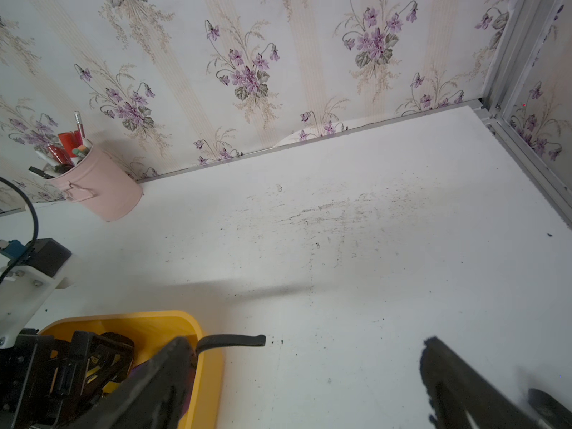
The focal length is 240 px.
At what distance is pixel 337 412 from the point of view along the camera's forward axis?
234 mm

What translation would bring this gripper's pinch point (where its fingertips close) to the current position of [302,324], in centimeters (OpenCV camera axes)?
(1.4, 7.3, 19.2)

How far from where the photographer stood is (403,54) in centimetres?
39.7

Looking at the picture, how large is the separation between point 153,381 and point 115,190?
0.48 metres

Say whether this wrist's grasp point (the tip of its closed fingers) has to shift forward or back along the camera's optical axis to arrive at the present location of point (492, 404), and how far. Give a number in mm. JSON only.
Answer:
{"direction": "back", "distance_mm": 37}

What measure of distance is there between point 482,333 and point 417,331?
6.1 cm

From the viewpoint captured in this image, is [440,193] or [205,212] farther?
[205,212]

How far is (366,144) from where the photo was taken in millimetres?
425

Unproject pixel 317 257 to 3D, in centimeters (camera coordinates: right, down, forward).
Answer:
(4.6, 5.5, 33.1)

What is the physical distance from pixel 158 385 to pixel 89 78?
1.715 ft

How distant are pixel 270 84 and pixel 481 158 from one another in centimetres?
36.1

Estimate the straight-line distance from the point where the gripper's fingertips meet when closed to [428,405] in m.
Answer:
0.21

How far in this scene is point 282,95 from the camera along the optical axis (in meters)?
0.45

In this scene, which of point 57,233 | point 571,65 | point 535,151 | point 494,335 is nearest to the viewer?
point 494,335

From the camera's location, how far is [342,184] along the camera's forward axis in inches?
15.36

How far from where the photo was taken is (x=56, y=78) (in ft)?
1.39

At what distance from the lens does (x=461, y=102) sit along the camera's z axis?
17.80 inches

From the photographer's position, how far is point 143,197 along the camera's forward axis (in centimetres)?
51.4

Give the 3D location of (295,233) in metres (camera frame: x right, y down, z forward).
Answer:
(0.016, 0.027, 0.362)

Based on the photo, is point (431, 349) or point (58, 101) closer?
point (431, 349)

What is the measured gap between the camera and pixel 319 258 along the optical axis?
32.9 centimetres

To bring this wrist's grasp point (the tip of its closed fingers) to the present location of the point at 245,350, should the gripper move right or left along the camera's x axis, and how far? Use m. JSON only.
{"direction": "left", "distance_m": 0.054}

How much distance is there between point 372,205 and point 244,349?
24.9 centimetres

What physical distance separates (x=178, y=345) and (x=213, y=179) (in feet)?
1.38

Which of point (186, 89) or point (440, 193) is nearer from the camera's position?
point (440, 193)

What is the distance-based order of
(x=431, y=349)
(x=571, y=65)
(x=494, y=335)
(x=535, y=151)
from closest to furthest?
(x=431, y=349)
(x=494, y=335)
(x=571, y=65)
(x=535, y=151)

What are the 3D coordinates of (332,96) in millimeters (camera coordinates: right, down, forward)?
(89, -208, 448)
